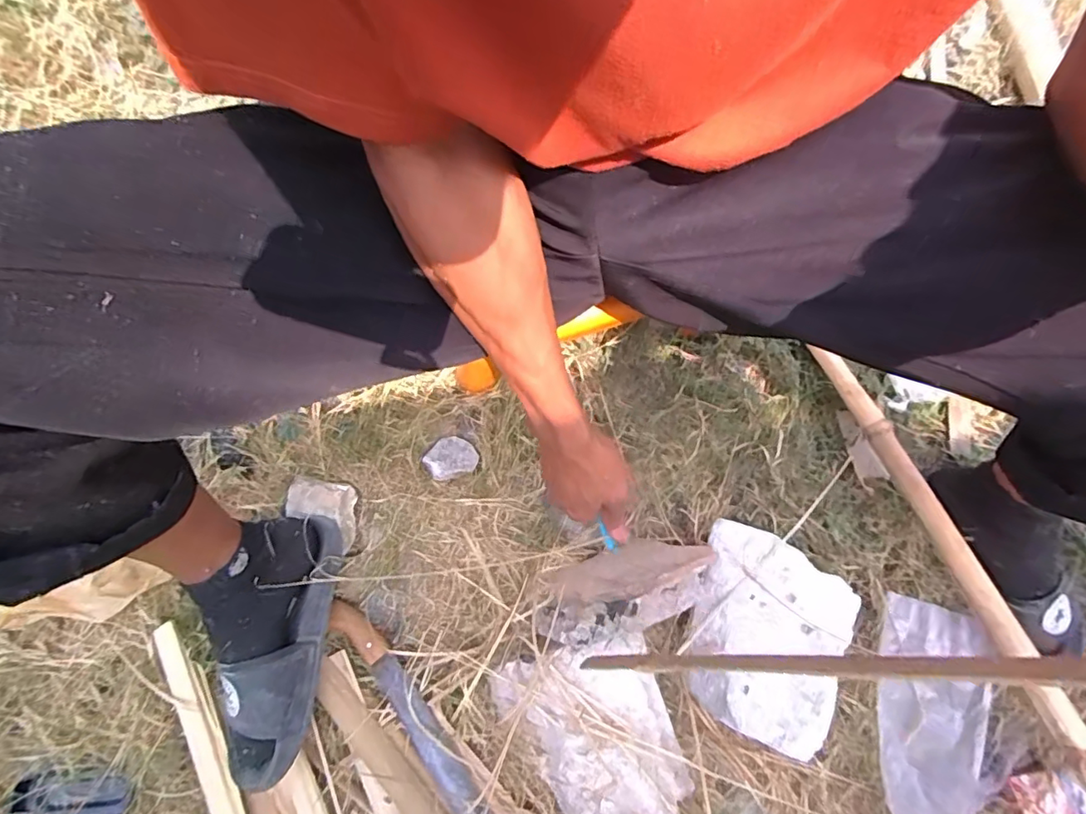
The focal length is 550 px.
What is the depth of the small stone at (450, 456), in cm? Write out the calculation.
Edges: (421, 459), (479, 459)
Actual span: about 6.9 cm
Span in pixels = 479 - 421 = 58 px
Distance from the camera = focal length * actual span / span in pixels = 550 * 6.9 / 58 = 65.4 cm
